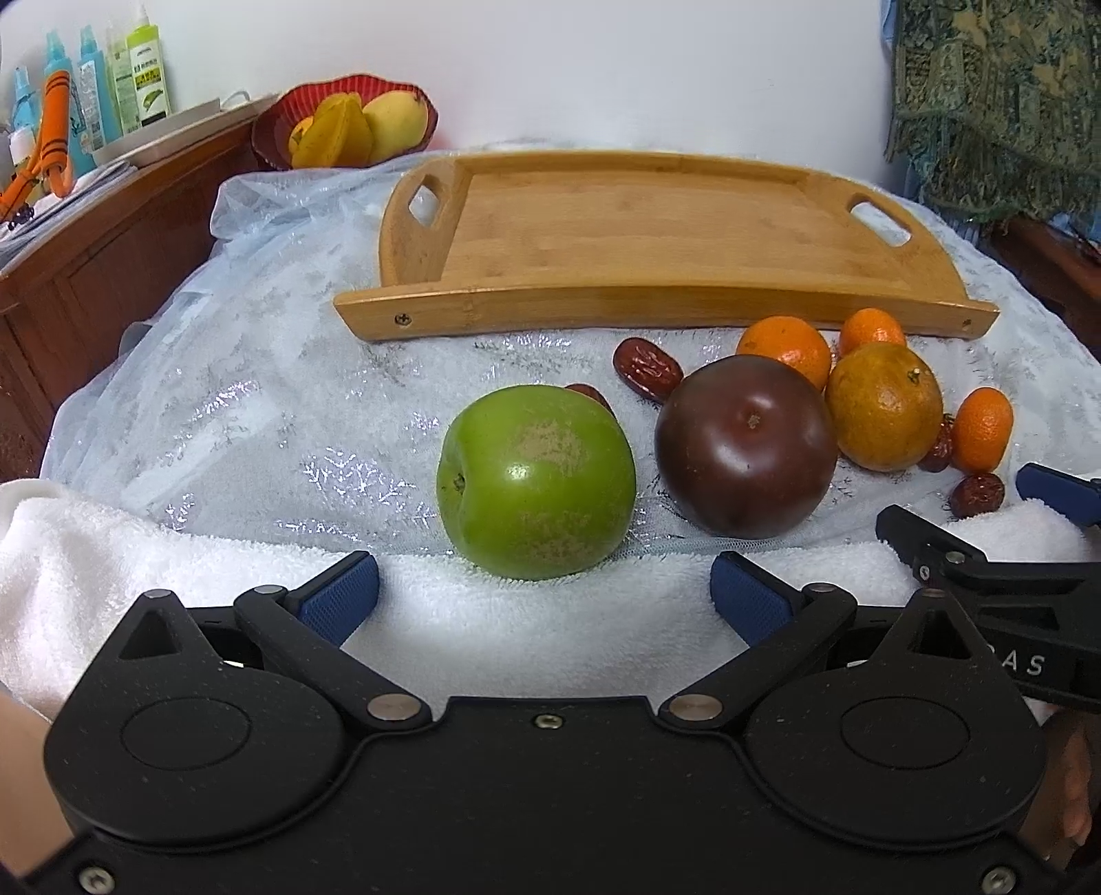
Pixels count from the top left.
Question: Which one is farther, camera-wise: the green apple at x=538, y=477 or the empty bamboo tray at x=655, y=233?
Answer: The empty bamboo tray

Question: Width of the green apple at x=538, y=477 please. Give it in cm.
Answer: 5.6 cm

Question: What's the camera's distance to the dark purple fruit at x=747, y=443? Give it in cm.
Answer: 14.8 cm

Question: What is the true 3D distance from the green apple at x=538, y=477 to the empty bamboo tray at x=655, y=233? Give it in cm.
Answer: 23.4 cm

